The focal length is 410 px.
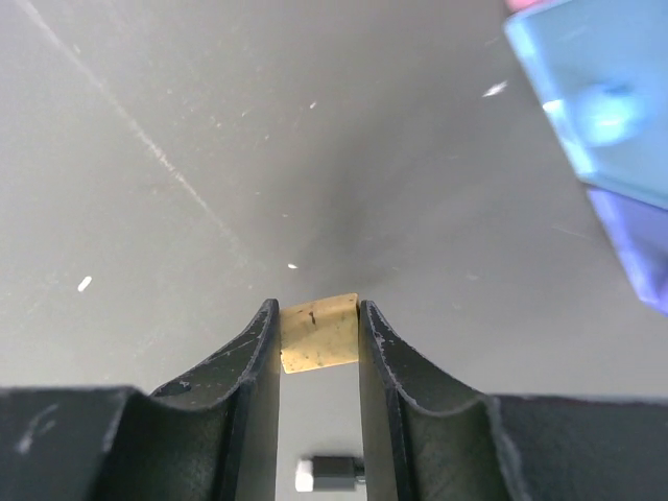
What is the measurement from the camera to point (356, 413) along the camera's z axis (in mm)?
208

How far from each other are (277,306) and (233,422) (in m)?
0.078

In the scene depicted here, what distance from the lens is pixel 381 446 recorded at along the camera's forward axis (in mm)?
77

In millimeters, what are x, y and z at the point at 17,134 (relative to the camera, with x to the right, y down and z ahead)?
(-120, -45, 153)

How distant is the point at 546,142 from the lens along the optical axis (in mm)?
164

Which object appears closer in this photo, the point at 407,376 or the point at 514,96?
the point at 407,376

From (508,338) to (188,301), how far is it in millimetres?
151

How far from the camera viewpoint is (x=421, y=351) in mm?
197

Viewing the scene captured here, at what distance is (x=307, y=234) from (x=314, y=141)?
38 mm

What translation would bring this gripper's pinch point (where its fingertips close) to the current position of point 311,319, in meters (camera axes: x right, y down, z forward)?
(-0.004, 0.002, -0.008)

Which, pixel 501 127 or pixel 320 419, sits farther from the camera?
pixel 320 419

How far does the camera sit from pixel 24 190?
160 millimetres

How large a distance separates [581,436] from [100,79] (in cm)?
17.4

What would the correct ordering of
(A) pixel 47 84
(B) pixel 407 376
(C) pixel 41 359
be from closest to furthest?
(B) pixel 407 376
(A) pixel 47 84
(C) pixel 41 359

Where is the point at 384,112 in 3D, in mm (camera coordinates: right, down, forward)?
(19, -55, 157)

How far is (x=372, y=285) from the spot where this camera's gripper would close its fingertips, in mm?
40

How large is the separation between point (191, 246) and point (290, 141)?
6.1 centimetres

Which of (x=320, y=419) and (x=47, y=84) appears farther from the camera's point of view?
(x=320, y=419)

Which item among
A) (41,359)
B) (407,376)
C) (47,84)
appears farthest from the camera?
(41,359)

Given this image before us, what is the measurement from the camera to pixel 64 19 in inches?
5.53

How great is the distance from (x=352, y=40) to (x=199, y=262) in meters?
0.107

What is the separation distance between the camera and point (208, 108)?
0.153 meters

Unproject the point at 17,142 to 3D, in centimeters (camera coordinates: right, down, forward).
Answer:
(-12.0, -4.2, 15.4)

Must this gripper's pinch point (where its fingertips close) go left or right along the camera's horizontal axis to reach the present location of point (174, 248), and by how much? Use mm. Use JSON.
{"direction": "left", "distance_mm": 63}

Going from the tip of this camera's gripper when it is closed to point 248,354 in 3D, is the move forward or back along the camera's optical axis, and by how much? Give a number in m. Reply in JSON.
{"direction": "back", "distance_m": 0.055}

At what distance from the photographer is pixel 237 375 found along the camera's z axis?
82 millimetres

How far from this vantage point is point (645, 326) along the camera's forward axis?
7.83 inches
